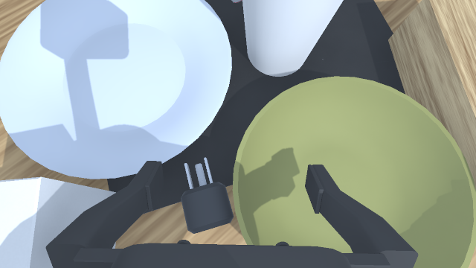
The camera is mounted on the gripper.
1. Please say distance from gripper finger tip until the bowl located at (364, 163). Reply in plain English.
From the fingertips, the distance to the bowl located at (364, 163) comes to 9.5 cm.
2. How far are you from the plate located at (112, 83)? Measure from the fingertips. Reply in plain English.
The distance separating the plate located at (112, 83) from the fingertips is 12.2 cm.
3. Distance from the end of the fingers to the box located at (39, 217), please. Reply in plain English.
The gap from the gripper tips to the box located at (39, 217) is around 9.7 cm.
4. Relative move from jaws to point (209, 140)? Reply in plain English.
The fingertips will meet point (209, 140) after a gripper-frame move of 1.9 cm left, 0.4 cm up and 3.8 cm forward.
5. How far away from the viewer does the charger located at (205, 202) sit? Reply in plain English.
In camera coordinates, the charger located at (205, 202) has a depth of 15.3 cm.
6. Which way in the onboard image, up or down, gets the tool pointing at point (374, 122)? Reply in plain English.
In the camera picture, the vertical way to aim at point (374, 122) is up.
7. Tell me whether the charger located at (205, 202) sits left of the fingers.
Yep.
